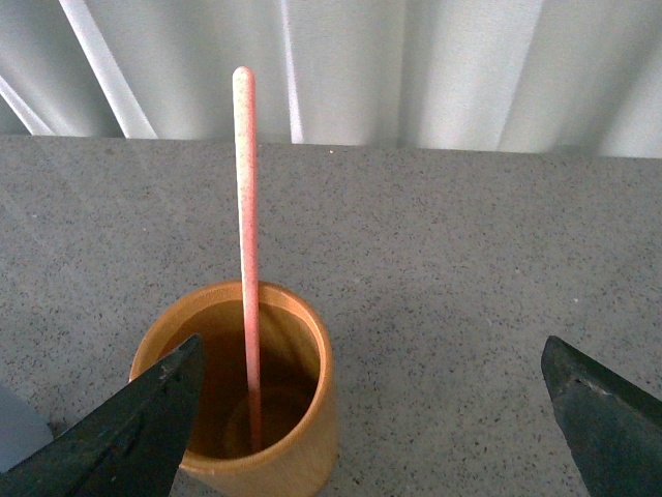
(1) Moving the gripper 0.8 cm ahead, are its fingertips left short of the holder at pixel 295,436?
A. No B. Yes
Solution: B
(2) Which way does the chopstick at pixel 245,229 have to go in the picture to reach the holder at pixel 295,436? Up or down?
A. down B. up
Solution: A
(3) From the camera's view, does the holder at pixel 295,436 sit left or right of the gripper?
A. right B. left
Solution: B
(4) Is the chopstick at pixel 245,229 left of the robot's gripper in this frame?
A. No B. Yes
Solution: B
